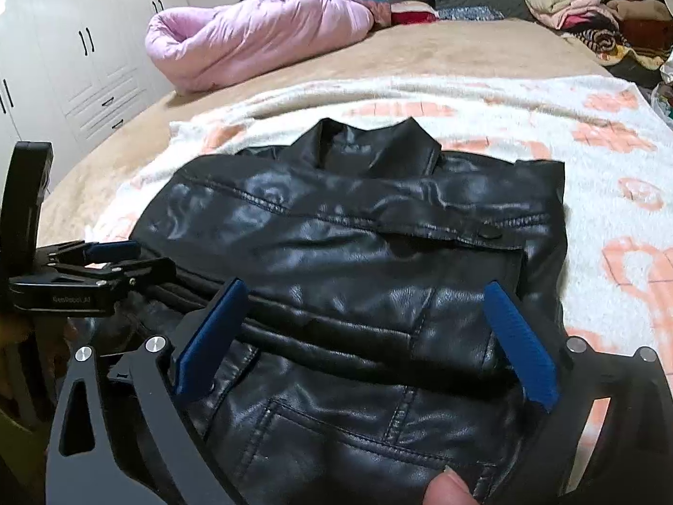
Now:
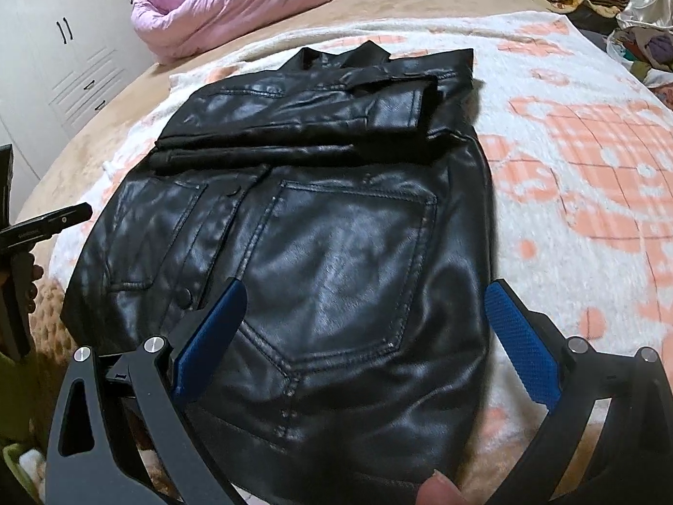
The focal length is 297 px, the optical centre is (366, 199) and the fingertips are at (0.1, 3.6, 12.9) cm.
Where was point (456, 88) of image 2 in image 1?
[545, 248]
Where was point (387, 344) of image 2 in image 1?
out of view
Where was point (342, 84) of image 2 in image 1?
[372, 220]
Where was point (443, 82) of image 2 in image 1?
[527, 234]
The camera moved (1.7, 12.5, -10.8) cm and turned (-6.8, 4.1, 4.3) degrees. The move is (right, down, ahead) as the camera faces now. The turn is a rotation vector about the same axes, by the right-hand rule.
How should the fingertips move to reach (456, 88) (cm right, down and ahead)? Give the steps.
Same point in image 1: (545, 248)
Lens distortion: too large to triangulate
Depth by eye ≈ 29.7 cm
Right of the camera ≈ 9.7 cm
Down from the camera ≈ -12.0 cm
Offset = (right, down, depth) - fingertips = (9.7, -12.0, 29.7) - (0.1, 3.6, 12.9) = (9.6, -15.6, 16.8) cm
Is that point where the fingertips would close? no
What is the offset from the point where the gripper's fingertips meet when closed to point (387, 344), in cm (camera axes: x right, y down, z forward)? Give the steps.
Same point in image 1: out of view, so can't triangulate
Depth by eye ≈ 15.9 cm
Right of the camera ≈ 1.2 cm
Down from the camera ≈ 8.5 cm
Offset = (right, down, depth) - fingertips = (1.2, 8.5, 15.9) - (0.1, 3.6, 12.9) = (1.1, 4.9, 3.0) cm
Is that point where the fingertips would close? no
